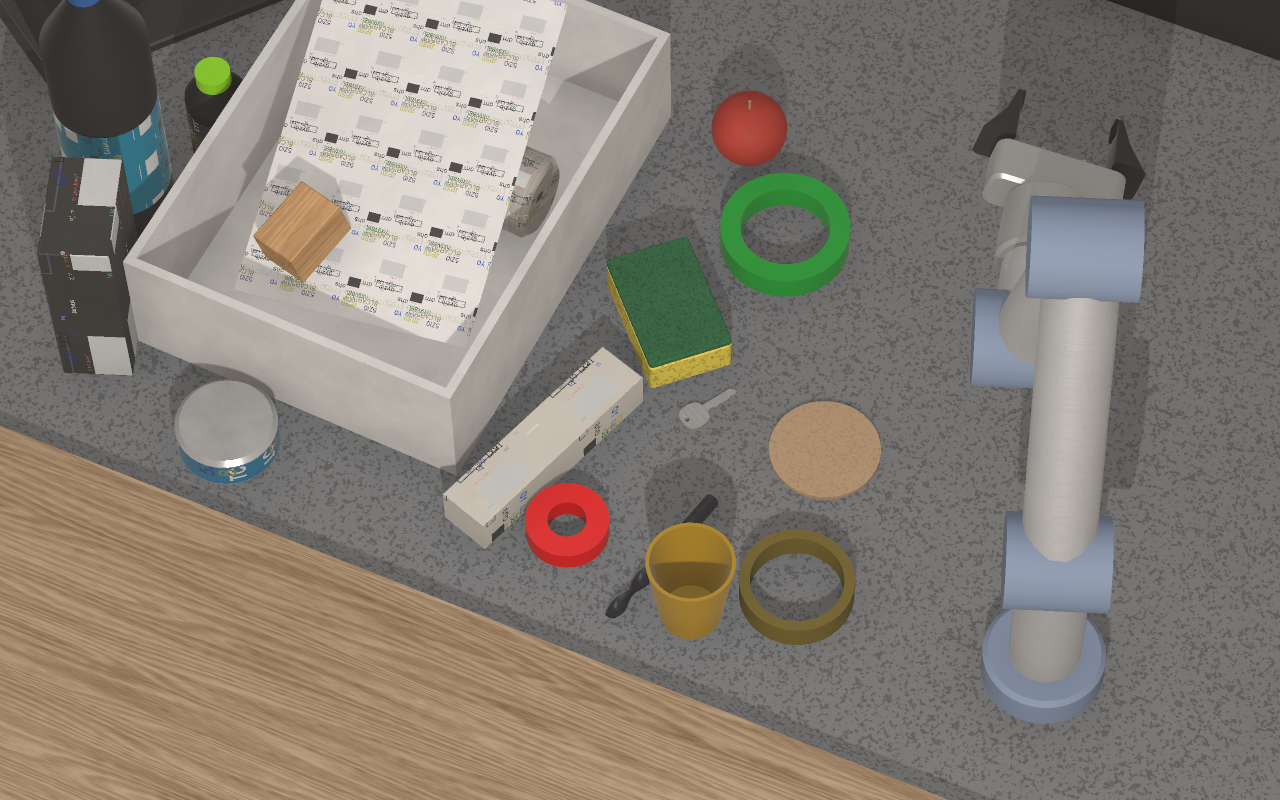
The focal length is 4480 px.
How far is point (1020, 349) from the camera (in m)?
3.377
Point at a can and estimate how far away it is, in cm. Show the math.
Pixel: (227, 431)
Edge pixels: (219, 380), (236, 483)
Size in pixels = sqrt((236 - 219)**2 + (483 - 380)**2) = 104 px
True size ~ 8.8 cm
Depth = focal length * true size / size in pixels = 4480 * 8.8 / 104 = 379.1 cm
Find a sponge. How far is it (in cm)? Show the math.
Pixel: (669, 312)
Edge pixels: (643, 249), (695, 374)
Size in pixels = sqrt((695 - 643)**2 + (374 - 249)**2) = 135 px
True size ~ 11.7 cm
Depth = focal length * true size / size in pixels = 4480 * 11.7 / 135 = 388.3 cm
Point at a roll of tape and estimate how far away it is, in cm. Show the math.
Pixel: (802, 546)
Edge pixels: (739, 587), (854, 587)
Size in pixels = 854 - 739 = 115 px
True size ~ 9.2 cm
Depth = focal length * true size / size in pixels = 4480 * 9.2 / 115 = 358.4 cm
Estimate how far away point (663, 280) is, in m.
3.727
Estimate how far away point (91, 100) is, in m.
3.621
